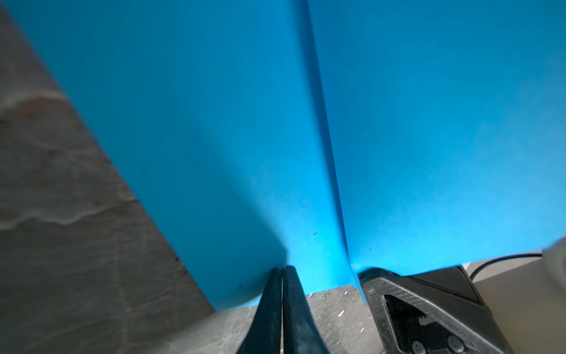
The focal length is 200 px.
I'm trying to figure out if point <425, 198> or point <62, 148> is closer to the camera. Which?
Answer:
Point <62, 148>.
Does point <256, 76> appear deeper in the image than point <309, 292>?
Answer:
No.
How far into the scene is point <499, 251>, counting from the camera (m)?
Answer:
0.071 meters.
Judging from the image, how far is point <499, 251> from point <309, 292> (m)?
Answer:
0.084 meters.
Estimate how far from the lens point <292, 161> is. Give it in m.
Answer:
0.066 meters.
